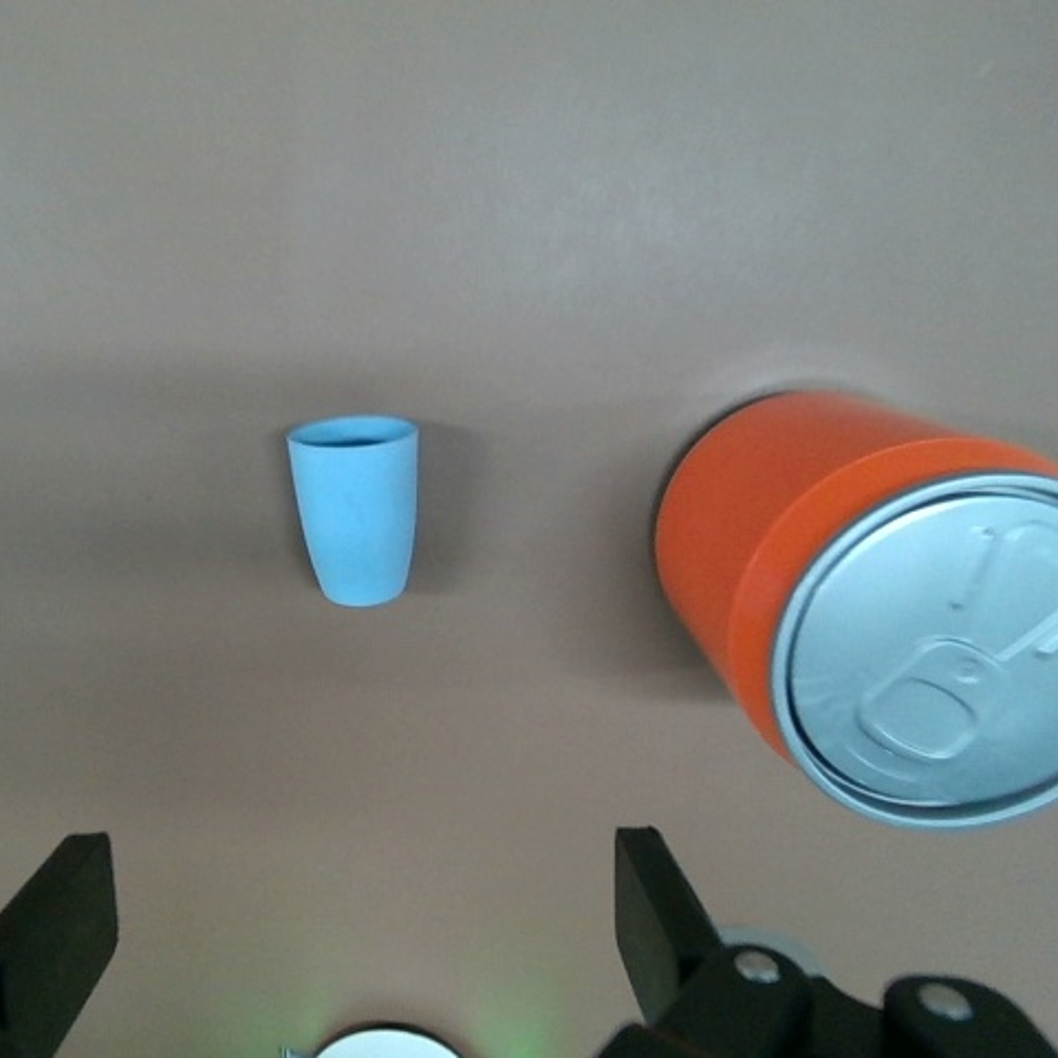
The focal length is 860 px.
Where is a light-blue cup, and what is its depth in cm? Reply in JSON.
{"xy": [355, 461], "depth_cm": 49.2}
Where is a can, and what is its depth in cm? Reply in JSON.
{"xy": [893, 583], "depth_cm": 35.2}
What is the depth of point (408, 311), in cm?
52.9
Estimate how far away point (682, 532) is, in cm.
49.2
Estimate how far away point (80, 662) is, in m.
0.616
